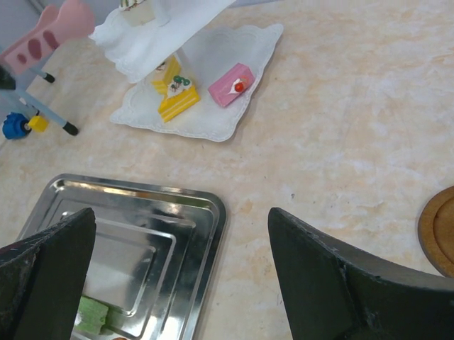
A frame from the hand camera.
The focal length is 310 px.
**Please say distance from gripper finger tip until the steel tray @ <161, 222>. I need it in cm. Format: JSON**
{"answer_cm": 28.1}

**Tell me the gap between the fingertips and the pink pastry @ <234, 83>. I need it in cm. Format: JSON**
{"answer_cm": 35.3}

